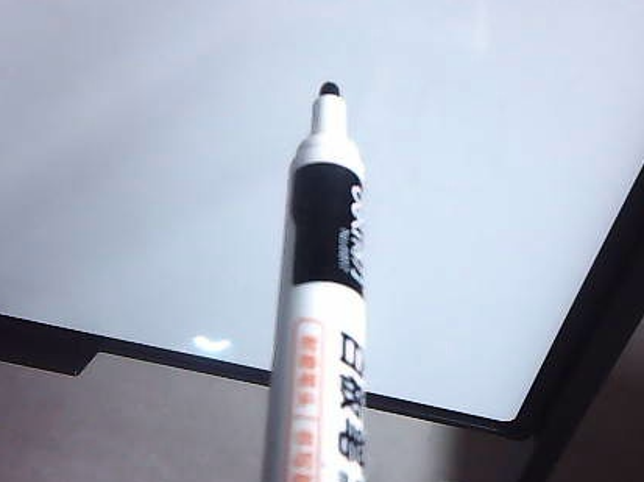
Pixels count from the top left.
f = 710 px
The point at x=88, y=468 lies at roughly 123.1 cm from the camera.
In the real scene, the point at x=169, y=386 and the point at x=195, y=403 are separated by 6.5 cm, point to point.
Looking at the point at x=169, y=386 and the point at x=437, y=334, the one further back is the point at x=169, y=386.
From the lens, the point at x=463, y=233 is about 42.7 cm away.
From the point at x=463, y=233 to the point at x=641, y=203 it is 10.2 cm.
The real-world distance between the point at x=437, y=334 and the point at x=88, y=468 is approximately 94.5 cm.
